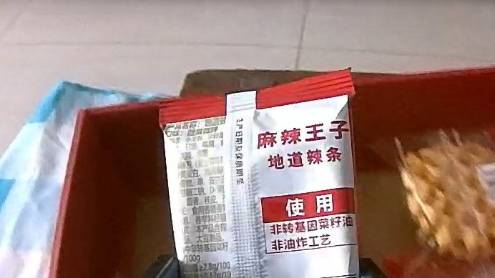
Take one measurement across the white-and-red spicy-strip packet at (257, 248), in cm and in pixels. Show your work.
Physical size ≈ 5.1 cm
Opposite edges: (176, 253), (356, 244)
Apparent size = √((356 − 176)² + (253 − 244)²) = 180 px
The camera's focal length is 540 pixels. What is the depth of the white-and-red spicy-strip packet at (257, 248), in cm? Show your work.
Depth = focal length × physical size ÷ apparent size = 540 × 5.1 ÷ 180 = 15.3 cm
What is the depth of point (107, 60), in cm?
87.1
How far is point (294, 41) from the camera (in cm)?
86.9
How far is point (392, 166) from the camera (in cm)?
32.2
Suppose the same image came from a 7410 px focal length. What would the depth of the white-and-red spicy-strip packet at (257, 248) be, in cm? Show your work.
Depth = focal length × physical size ÷ apparent size = 7410 × 5.1 ÷ 180 = 209.9 cm
